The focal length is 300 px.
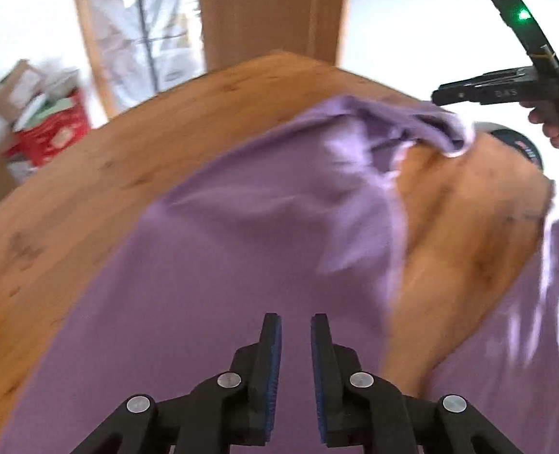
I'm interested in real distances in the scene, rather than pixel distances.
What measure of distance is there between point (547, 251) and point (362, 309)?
21.0 cm

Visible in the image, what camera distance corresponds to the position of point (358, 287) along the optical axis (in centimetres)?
18.5

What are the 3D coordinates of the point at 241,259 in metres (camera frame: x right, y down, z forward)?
(-0.026, 0.023, 0.206)

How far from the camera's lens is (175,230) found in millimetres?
224

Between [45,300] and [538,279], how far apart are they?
0.42 metres

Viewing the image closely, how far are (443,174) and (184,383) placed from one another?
291mm

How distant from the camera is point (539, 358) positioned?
0.14m

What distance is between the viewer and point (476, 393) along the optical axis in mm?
133

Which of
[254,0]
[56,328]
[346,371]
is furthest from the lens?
[254,0]

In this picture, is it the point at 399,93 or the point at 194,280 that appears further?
the point at 399,93

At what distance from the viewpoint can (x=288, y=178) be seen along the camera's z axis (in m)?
0.25

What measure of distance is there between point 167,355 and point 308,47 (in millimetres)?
1327

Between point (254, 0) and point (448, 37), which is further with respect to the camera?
point (254, 0)

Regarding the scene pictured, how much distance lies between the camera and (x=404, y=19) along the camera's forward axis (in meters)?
1.01

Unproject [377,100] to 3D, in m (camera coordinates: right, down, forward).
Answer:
(0.130, -0.174, 0.364)

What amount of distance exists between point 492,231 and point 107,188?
1.206 ft

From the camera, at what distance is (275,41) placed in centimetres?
125.3

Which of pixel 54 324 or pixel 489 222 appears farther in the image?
pixel 489 222

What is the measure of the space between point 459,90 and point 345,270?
0.21m

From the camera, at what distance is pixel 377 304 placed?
0.18 metres

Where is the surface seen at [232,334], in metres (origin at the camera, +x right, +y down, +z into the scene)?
(-0.029, 0.065, 0.172)

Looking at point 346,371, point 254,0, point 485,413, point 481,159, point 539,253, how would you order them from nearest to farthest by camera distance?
point 346,371 < point 485,413 < point 539,253 < point 481,159 < point 254,0

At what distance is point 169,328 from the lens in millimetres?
174
